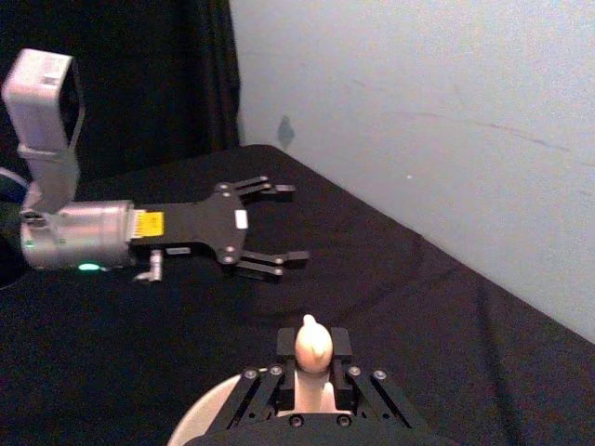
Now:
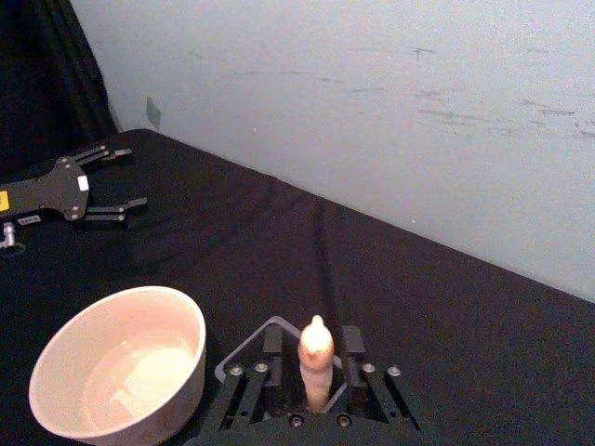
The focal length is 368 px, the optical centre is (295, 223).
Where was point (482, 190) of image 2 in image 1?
out of view
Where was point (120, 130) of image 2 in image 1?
[243, 142]
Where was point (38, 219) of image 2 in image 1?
[187, 252]
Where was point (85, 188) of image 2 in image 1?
[243, 226]
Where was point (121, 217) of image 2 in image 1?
[277, 271]
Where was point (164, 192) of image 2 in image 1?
[292, 225]
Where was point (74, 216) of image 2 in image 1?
[228, 260]
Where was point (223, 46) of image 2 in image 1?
[399, 80]
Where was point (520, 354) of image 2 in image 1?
out of view
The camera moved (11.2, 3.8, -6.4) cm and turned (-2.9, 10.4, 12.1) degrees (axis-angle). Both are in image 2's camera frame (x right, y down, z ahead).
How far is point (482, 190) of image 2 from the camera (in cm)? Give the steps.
Same point in image 1: out of view, so can't triangulate
Depth by eye ≈ 38.7 cm
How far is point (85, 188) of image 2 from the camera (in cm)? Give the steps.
Same point in image 1: (243, 226)
Lens distortion: small
Without the rotation = (243, 226) rotated by (2.9, -10.4, -12.1) degrees = (173, 226)
Disparity in x = 173 - 85 = 88 px
Pixels from centre = 173 - 295 = -122 px
Depth = (focal length · move right - pixels from centre · move ahead) / disparity = (368 · 11.2 - (-122) · (-6.4)) / 88 = (4121.6 - 780.8) / 88 = 3340.8 / 88 = 38.0 cm
